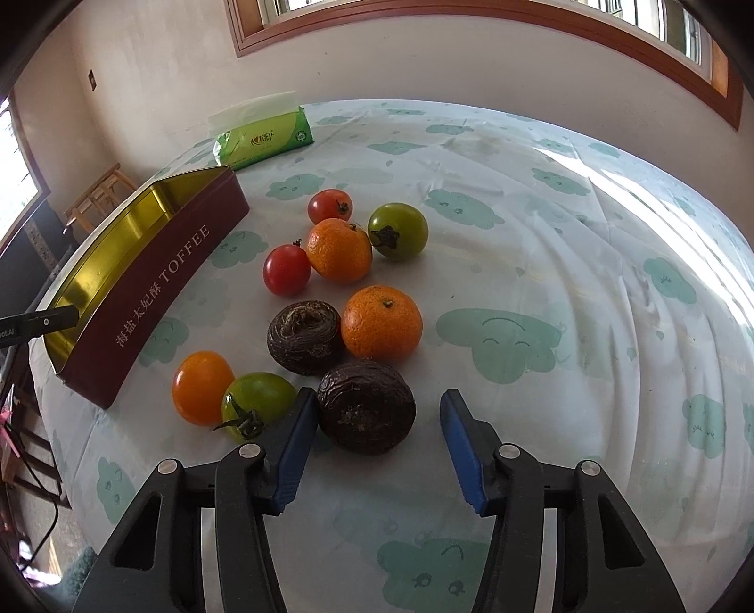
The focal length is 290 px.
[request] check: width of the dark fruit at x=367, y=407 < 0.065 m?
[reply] Yes.
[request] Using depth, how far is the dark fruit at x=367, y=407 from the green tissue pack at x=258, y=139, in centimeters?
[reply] About 37 cm.
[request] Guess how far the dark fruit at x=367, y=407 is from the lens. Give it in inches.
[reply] About 4 in.
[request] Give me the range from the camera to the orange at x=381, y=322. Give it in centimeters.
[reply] About 12 cm.
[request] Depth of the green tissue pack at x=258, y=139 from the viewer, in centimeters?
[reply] About 30 cm.
